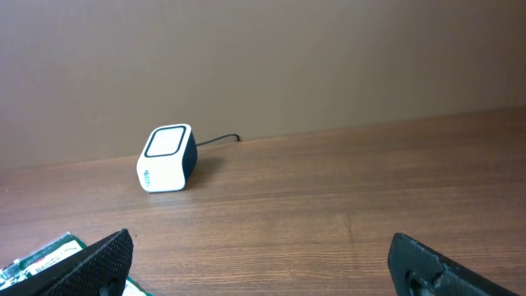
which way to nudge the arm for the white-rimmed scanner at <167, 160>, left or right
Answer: Left.
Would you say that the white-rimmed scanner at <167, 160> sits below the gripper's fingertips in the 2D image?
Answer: No.
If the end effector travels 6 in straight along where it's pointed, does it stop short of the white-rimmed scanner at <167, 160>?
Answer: Yes.
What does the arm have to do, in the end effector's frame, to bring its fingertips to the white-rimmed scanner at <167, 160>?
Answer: 6.7 in to the left, 5.9 in down and 13.8 in forward.
